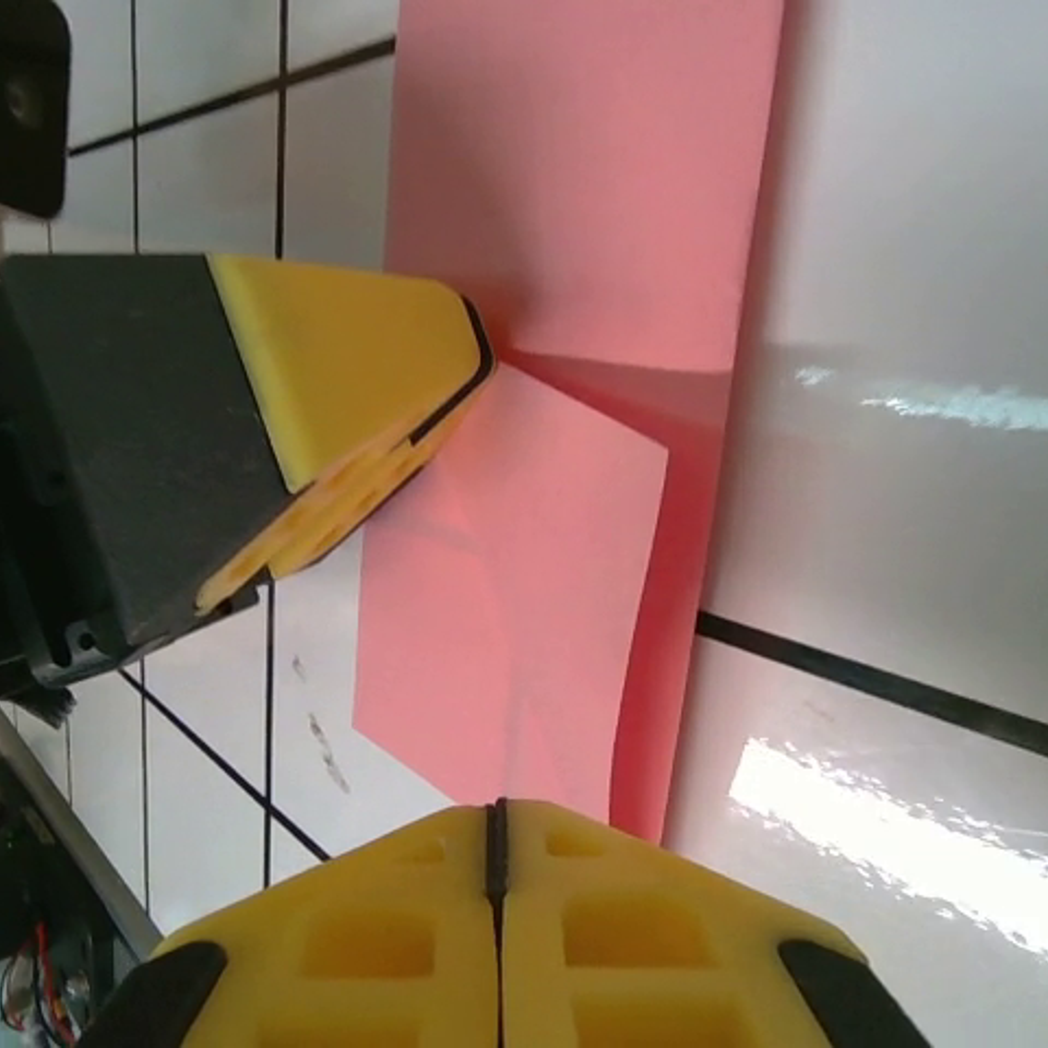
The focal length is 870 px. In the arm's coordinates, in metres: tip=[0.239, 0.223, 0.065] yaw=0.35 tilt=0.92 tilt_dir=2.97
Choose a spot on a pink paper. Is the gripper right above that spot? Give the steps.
Pink paper: pixel (492, 675)
Going straight down, the gripper lands at: (773, 743)
Gap right in the image ≈ -0.062 m
Gap up in the image ≈ 0.001 m
Image right, in the arm's axes = (cos(yaw), sin(yaw)) = (cos(0.35), sin(0.35)) = (0.939, 0.343)
Image up, in the arm's axes = (-sin(yaw), cos(yaw)) = (-0.343, 0.939)
Move = gap right · image right + gap up · image up = -0.062 · (0.939, 0.343) + 0.001 · (-0.343, 0.939) = (-0.059, -0.020) m
New position = tip + move = (0.239, 0.223) + (-0.059, -0.020) = (0.180, 0.203) m
Distance to move = √((-0.059)² + (-0.020)²) = 0.062 m
Lined up (within 0.02 m)? 0.062 ≥ 0.02, so no
